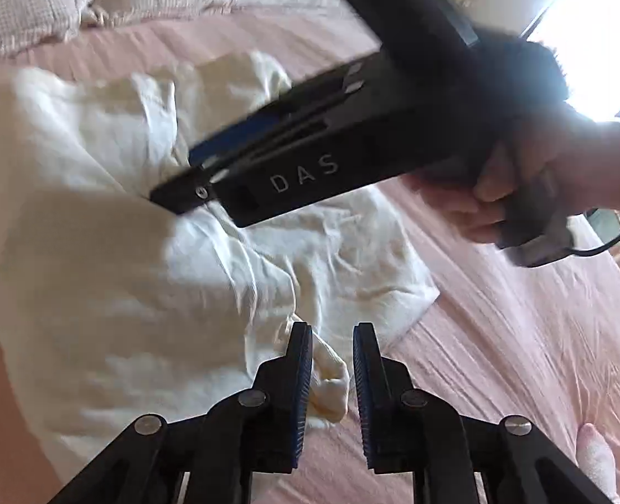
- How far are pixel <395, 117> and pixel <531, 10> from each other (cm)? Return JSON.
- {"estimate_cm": 218.3}
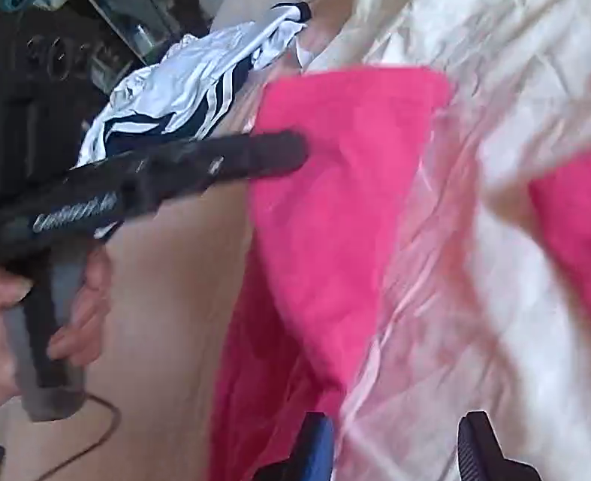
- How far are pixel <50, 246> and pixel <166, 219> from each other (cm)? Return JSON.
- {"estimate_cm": 31.4}
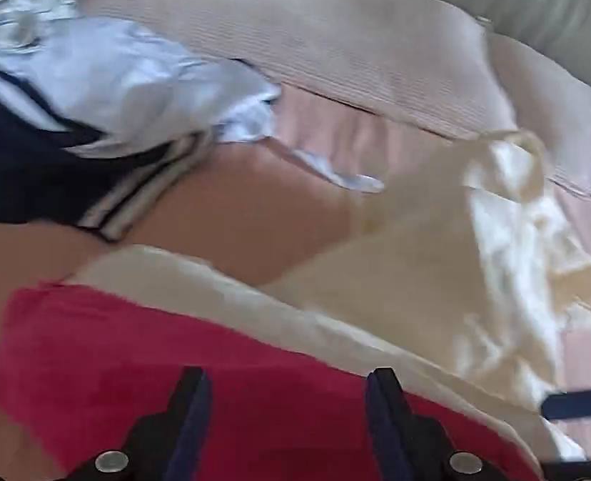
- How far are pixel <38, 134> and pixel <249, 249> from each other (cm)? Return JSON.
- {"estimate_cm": 17.7}
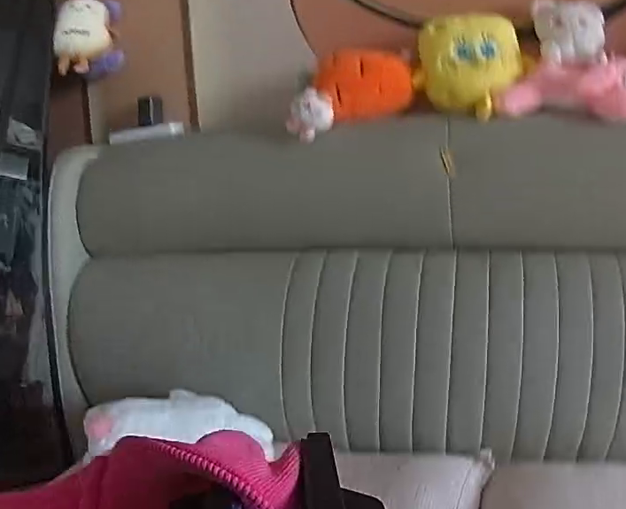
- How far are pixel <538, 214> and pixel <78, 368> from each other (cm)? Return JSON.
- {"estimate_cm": 88.5}
